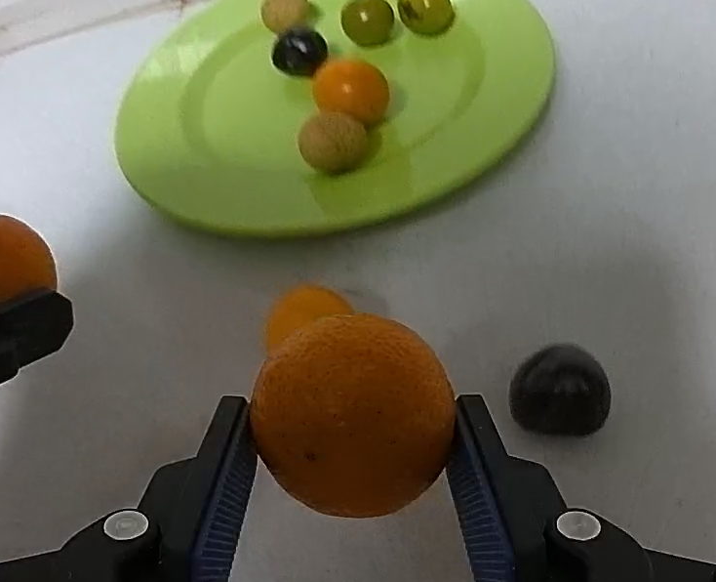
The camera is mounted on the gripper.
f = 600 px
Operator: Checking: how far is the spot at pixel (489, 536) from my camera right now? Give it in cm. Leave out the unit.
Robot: 8.2
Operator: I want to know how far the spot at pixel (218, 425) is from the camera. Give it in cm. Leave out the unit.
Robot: 10.6
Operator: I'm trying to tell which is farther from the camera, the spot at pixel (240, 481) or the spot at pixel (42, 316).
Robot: spot at pixel (42, 316)
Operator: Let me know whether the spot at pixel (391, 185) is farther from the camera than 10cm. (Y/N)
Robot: Y
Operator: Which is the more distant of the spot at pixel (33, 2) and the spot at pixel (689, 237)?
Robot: spot at pixel (33, 2)
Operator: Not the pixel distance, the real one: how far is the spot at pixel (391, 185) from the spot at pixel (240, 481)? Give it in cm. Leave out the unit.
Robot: 14.6
